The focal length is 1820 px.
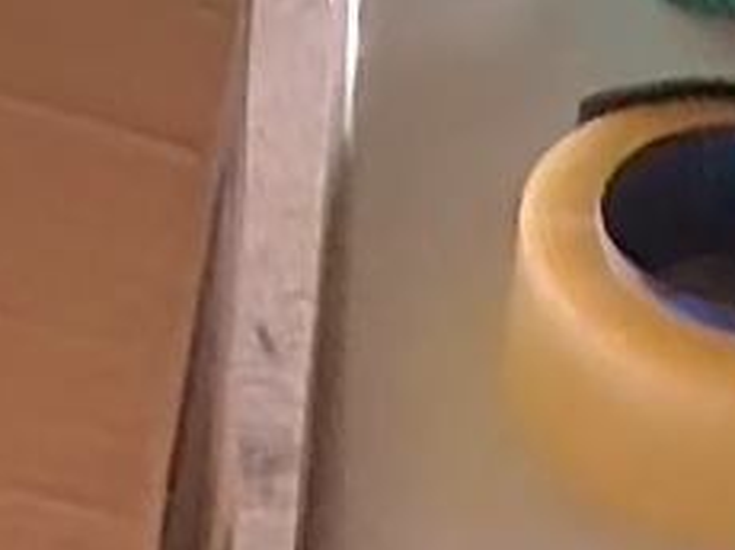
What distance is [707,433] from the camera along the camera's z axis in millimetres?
424

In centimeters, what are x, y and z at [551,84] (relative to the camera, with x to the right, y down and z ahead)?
(5.8, -6.0, 57.4)

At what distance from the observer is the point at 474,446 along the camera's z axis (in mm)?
435

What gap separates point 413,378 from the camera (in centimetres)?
45.4

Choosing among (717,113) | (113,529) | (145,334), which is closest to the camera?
(113,529)

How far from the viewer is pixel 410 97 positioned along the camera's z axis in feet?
1.74

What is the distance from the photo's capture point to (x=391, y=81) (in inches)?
21.22

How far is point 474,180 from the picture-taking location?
1.658 feet

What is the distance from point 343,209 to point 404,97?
0.05m

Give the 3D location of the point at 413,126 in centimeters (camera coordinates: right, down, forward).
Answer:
(1.3, -4.2, 51.7)

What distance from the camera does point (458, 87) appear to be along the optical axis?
1.778 ft

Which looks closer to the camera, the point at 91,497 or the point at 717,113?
the point at 91,497

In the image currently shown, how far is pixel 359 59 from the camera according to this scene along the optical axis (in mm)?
552

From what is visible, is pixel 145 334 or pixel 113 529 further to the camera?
pixel 145 334

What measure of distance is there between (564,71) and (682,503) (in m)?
0.20

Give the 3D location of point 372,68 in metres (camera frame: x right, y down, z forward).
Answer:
(0.001, -0.062, 0.546)

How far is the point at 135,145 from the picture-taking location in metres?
0.48

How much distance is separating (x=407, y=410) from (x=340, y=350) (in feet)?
0.10

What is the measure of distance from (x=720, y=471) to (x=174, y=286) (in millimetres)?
134

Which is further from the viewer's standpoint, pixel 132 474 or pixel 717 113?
pixel 717 113

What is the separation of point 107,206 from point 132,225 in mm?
11

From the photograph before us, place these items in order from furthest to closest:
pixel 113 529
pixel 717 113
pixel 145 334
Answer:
pixel 717 113, pixel 145 334, pixel 113 529

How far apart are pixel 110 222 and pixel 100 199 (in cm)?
1.3
